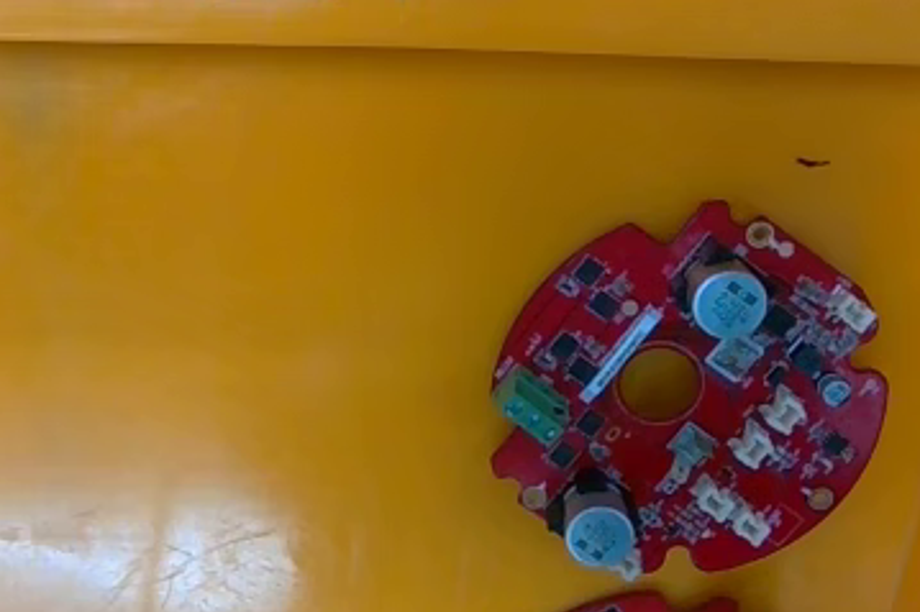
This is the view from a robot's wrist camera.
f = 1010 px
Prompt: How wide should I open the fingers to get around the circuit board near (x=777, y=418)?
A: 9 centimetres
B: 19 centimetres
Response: A

